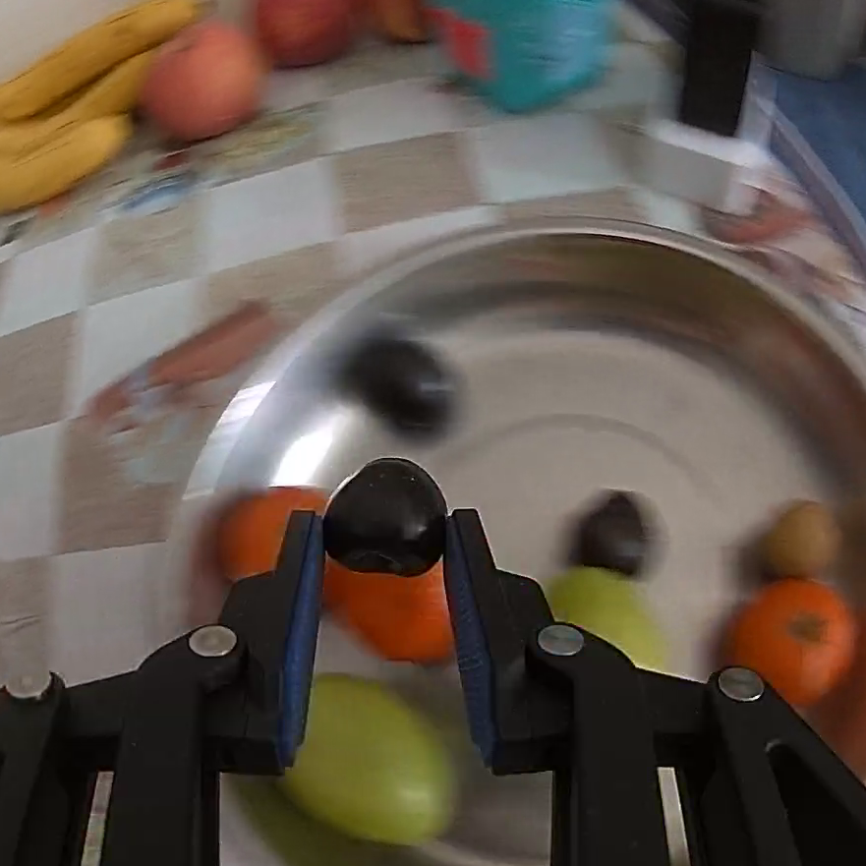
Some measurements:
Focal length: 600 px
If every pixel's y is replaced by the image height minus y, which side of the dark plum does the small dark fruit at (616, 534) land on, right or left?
Right

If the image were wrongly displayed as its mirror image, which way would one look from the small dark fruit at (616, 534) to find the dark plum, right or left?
Right

